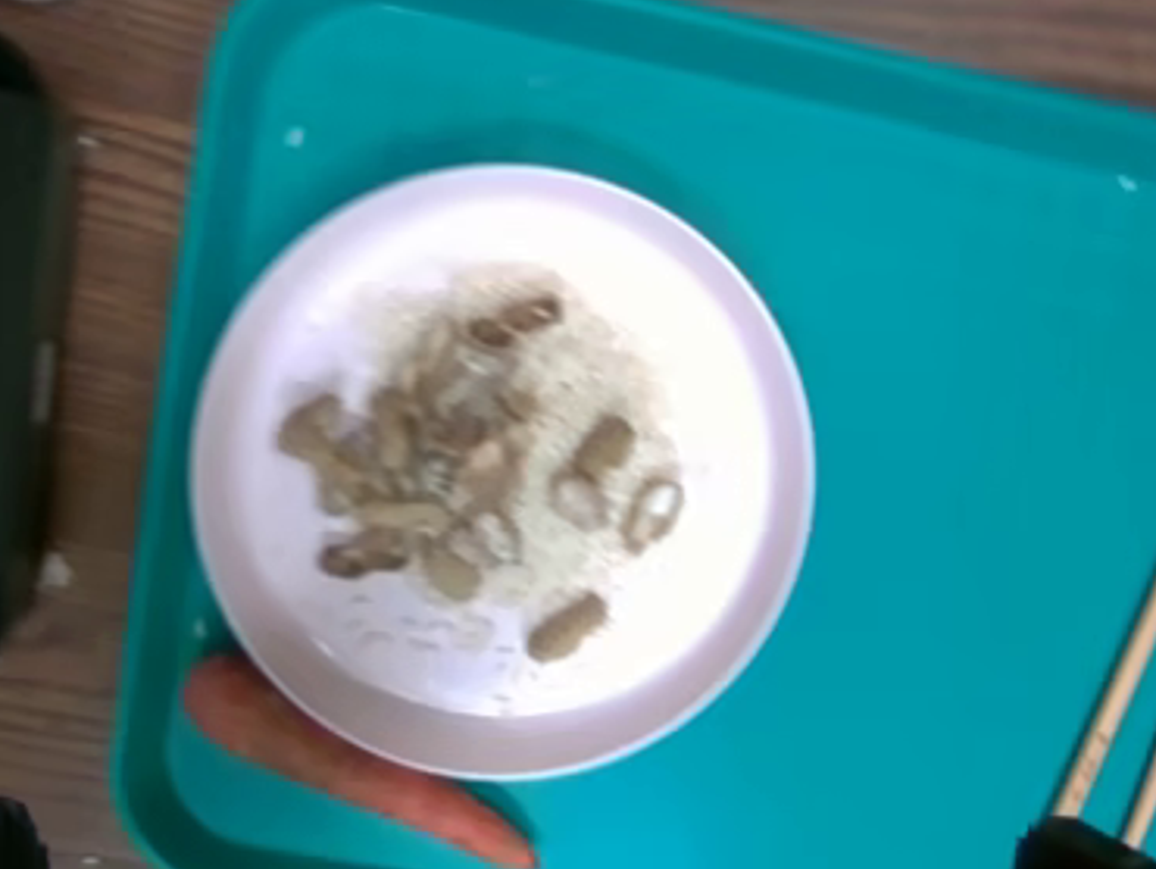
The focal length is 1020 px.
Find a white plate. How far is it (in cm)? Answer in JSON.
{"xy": [413, 676], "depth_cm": 32.8}
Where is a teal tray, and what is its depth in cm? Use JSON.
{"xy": [1016, 245], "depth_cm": 32.2}
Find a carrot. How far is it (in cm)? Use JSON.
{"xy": [254, 723], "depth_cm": 30.3}
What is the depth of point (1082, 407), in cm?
33.2
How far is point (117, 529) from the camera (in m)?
0.322
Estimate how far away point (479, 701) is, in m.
0.330
